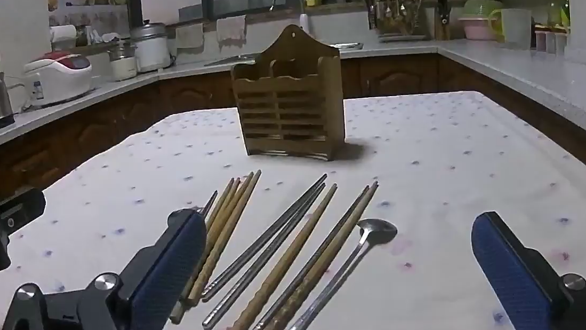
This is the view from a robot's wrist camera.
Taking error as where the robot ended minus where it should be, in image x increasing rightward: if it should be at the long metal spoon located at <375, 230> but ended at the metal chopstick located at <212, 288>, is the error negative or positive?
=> Negative
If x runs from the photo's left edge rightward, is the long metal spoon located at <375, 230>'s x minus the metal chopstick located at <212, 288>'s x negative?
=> No
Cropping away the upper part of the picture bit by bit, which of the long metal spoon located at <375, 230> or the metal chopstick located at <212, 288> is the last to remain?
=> The metal chopstick
